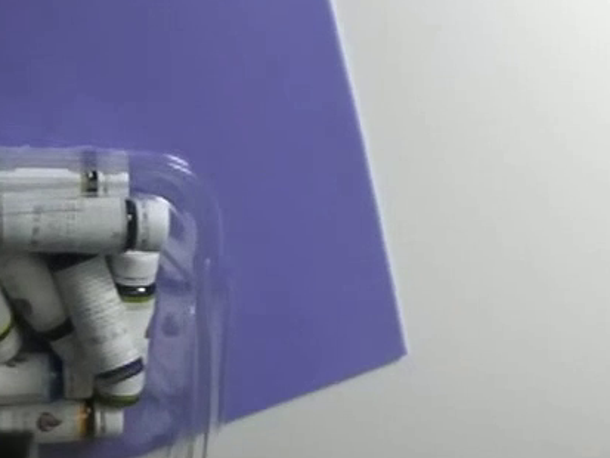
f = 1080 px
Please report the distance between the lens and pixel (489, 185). From the lens, pixel (489, 185) is about 56.5 cm away.
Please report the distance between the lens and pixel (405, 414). From the lens, pixel (405, 414) is about 60.4 cm away.
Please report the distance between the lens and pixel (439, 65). From the lens, pixel (439, 65) is about 53.2 cm away.
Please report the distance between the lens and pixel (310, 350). From the lens, pixel (310, 350) is about 56.9 cm away.
